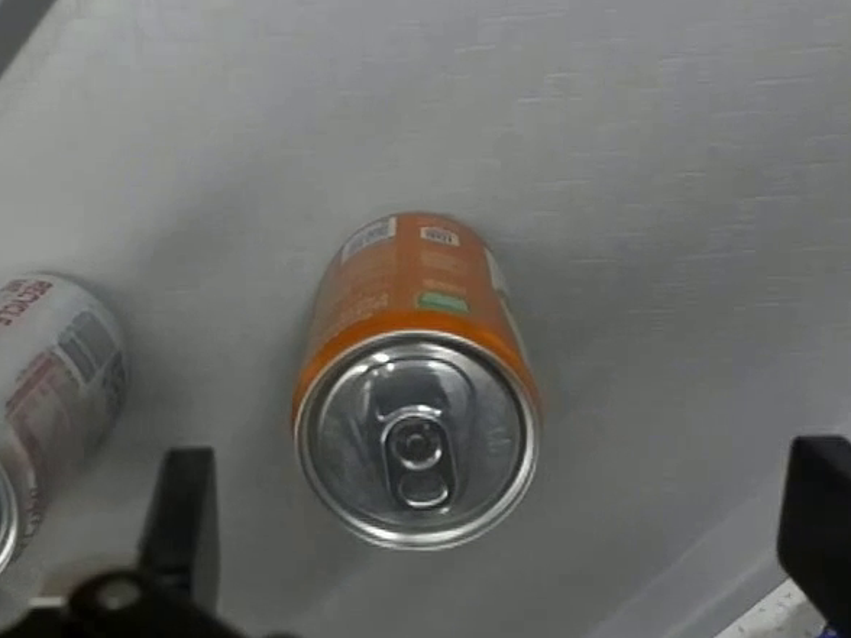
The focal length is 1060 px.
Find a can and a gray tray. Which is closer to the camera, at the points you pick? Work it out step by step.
Can: at (417, 411), depth ≈ 23.2 cm
Gray tray: at (796, 90), depth ≈ 29.7 cm
Comparison: 23.2 < 29.7
Closer: can
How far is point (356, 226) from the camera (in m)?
0.323
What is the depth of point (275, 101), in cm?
31.1
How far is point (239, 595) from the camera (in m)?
0.374
